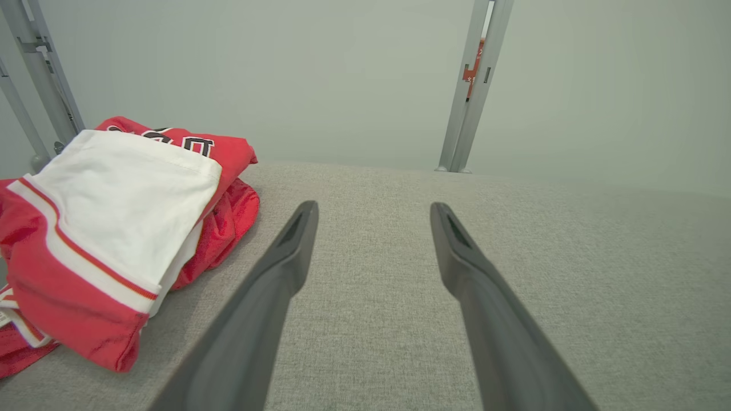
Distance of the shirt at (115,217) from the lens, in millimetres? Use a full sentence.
The depth of the shirt at (115,217) is 180 mm.
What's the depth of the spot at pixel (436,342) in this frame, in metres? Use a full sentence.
The camera is separated from the spot at pixel (436,342) by 0.201 m.
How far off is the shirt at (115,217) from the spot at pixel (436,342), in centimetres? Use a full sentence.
The spot at pixel (436,342) and the shirt at (115,217) sit about 23.9 cm from each other.
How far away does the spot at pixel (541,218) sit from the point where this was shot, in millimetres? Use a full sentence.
From where the picture was taken, the spot at pixel (541,218) is about 338 mm away.
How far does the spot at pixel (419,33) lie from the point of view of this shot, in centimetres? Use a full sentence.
The distance between the lens and the spot at pixel (419,33) is 59.9 cm.
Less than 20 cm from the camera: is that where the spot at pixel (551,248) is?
No
